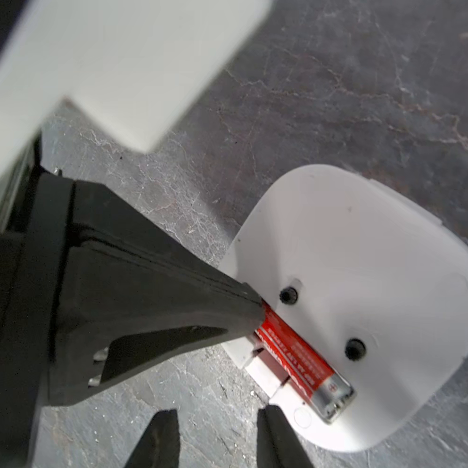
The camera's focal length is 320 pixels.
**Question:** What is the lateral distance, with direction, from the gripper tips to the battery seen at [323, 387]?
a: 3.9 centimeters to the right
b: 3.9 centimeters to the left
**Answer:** a

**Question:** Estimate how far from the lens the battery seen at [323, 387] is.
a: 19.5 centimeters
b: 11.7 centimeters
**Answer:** b

